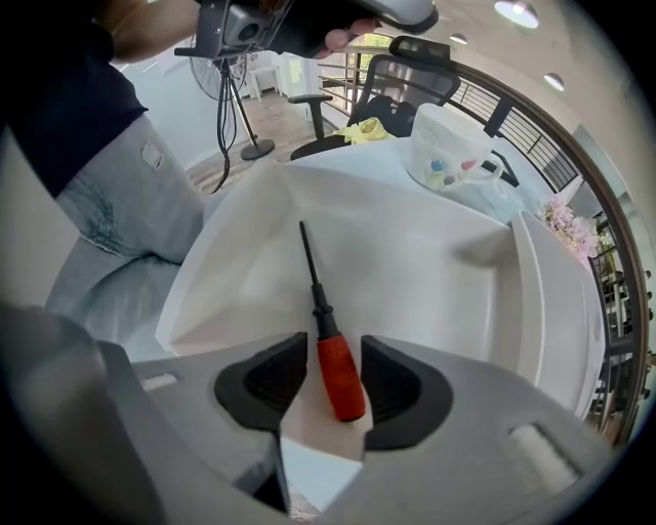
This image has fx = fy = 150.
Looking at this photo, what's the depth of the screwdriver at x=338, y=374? 9.1 cm
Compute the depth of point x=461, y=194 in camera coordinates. 18.7 cm
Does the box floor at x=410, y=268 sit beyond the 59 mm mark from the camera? yes
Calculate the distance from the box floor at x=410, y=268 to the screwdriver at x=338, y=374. 10.8 cm
